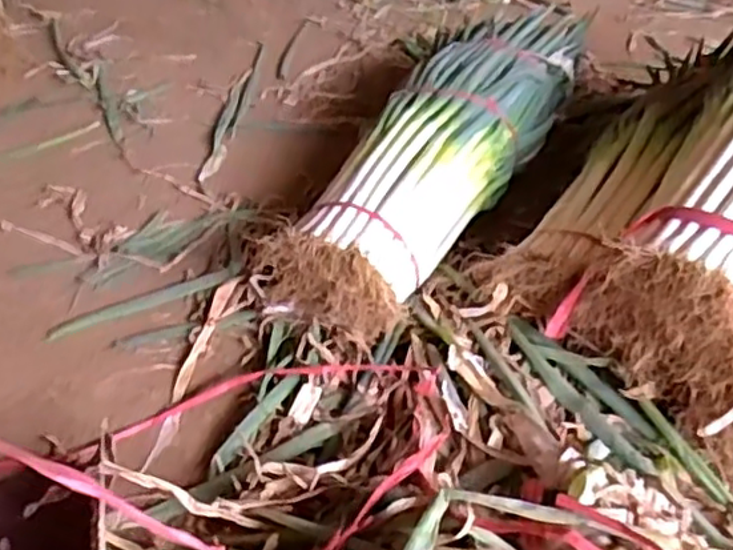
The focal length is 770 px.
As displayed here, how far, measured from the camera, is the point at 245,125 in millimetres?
1598

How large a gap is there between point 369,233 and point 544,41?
2.208ft

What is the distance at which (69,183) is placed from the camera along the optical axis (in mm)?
1415

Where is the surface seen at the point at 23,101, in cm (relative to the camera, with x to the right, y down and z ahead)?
(-75.1, -37.8, 164.2)

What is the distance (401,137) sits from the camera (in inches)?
50.16

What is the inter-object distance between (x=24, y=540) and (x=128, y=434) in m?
0.190

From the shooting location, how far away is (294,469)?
884 millimetres

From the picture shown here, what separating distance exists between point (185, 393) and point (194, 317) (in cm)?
15.0

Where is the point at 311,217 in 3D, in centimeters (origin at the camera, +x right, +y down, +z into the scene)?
(-8.2, -8.6, 114.2)

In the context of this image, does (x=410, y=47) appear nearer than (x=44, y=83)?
No

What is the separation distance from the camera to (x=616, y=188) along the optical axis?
1201 millimetres

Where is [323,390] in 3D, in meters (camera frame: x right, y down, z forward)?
(-0.059, 0.159, 1.050)

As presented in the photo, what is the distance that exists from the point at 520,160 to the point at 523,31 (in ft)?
1.022

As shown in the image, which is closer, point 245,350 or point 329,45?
point 245,350

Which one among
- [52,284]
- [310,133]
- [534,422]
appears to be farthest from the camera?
[310,133]

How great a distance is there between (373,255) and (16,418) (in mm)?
536

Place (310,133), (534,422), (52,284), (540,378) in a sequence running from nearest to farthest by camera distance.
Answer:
(534,422) < (540,378) < (52,284) < (310,133)

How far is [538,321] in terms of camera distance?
1.123 meters

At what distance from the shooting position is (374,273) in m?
1.079

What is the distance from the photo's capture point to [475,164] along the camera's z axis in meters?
1.264

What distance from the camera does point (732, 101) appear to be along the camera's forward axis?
1106 mm

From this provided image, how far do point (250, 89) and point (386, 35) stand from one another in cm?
49.5

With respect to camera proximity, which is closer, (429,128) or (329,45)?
(429,128)
